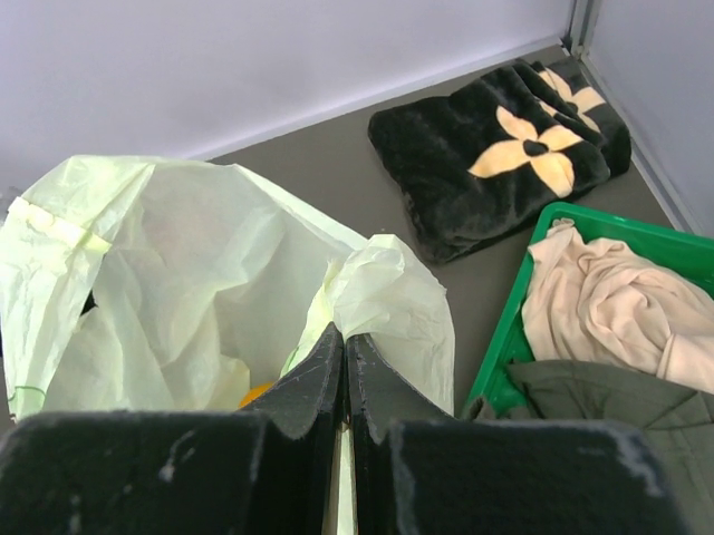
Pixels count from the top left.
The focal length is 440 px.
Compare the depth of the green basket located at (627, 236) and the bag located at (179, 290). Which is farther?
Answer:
green basket
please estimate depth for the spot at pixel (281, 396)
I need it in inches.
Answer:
3.3
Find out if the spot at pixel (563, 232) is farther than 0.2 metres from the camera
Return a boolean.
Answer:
true
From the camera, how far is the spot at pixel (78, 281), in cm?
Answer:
23.6
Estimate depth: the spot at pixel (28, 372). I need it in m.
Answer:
0.225
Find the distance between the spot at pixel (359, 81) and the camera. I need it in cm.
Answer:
68.0
